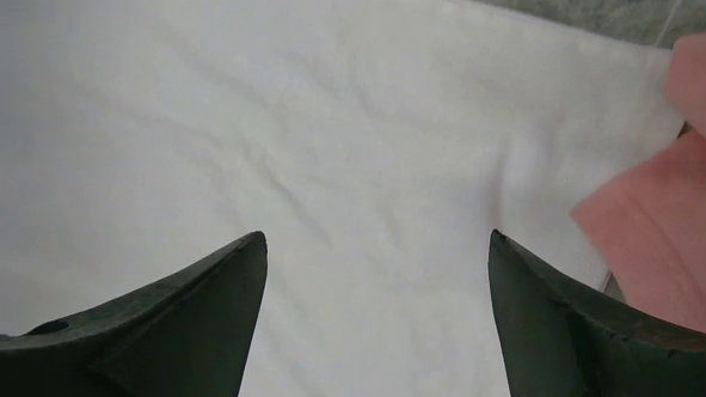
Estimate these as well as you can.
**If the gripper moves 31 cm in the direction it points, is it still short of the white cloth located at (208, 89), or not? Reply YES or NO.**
NO

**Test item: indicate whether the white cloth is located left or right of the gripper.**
Left

